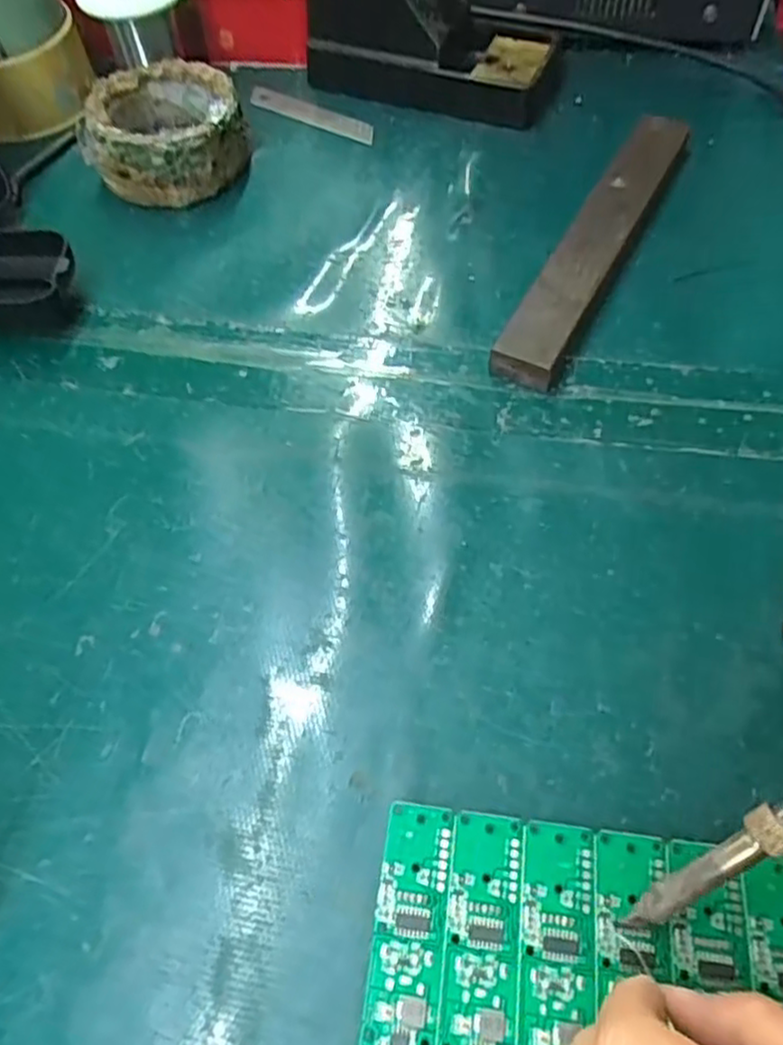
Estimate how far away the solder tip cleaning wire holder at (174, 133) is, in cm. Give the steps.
Endpoints: (77, 136), (250, 136)
True size ~ 10.1 cm
Apparent size = 250 - 77 = 173 px
Focal length ~ 720 px
Distance from the camera = focal length * true size / apparent size = 720 * 10.1 / 173 = 42.0 cm
